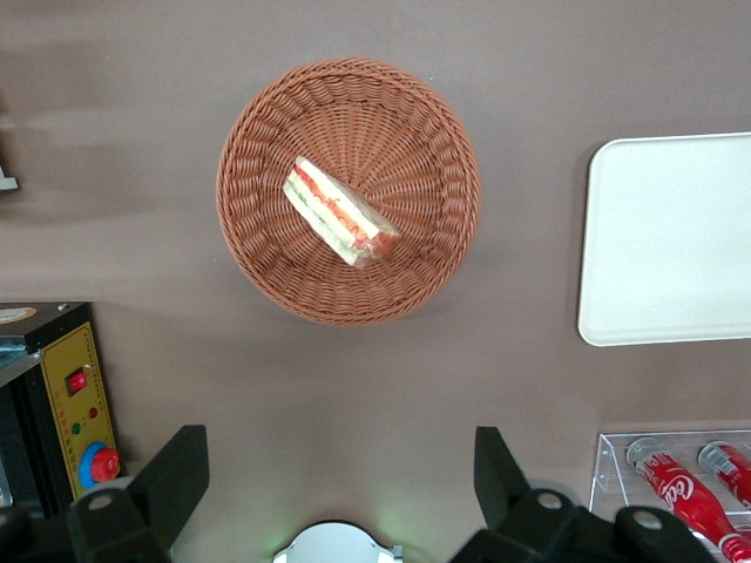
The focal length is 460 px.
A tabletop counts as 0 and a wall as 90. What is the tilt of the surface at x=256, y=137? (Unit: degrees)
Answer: 62
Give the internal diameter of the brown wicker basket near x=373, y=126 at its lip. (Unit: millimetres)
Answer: 272
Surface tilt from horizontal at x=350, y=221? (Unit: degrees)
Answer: 41
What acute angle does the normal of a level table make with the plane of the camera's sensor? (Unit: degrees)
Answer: 74
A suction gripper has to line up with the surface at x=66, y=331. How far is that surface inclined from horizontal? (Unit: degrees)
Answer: 86
